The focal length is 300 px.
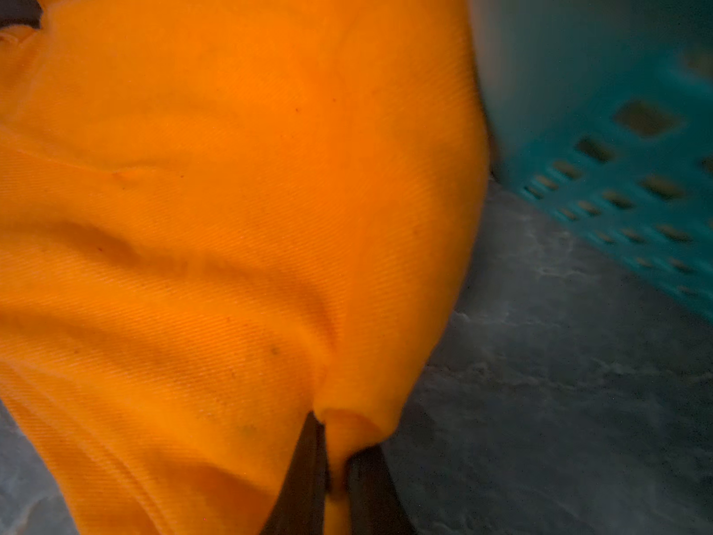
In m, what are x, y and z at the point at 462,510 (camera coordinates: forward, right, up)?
(0.100, 0.033, -0.072)

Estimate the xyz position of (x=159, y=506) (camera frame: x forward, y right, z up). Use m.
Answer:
(0.099, -0.069, -0.077)

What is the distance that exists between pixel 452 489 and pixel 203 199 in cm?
12.8

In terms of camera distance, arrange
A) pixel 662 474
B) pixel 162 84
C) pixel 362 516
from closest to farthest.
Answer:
pixel 362 516 → pixel 662 474 → pixel 162 84

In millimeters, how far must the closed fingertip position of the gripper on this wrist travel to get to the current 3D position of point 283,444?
16

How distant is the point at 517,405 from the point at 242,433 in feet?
0.295

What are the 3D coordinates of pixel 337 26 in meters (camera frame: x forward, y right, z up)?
(0.094, -0.006, 0.071)

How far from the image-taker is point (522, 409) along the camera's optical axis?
0.102 m

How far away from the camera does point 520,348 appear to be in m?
0.104

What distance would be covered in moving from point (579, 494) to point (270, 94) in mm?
158

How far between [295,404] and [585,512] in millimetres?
92

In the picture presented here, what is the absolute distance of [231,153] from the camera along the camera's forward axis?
110 mm

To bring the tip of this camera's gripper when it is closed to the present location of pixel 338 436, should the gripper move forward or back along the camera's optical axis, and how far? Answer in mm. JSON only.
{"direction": "back", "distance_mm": 19}

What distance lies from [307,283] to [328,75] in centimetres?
6.5

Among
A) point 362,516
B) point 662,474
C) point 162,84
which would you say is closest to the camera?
point 362,516

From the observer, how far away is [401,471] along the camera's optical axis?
0.341 ft

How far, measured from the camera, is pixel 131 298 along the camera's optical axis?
0.343 feet

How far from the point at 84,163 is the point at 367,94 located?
0.447 ft

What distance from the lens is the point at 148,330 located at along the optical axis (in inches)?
4.05

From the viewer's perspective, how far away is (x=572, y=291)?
10.4 centimetres

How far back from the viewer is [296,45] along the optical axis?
10.3 cm

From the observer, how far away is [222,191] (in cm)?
10.8

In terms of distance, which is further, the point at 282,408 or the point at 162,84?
the point at 162,84

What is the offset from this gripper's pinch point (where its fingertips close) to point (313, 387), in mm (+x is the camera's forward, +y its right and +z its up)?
(4, -6, 12)

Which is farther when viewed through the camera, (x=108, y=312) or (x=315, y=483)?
(x=108, y=312)

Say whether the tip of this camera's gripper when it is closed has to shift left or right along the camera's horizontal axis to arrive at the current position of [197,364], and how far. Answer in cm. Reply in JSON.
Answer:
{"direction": "left", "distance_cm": 4.7}

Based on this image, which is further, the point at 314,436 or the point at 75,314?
the point at 75,314
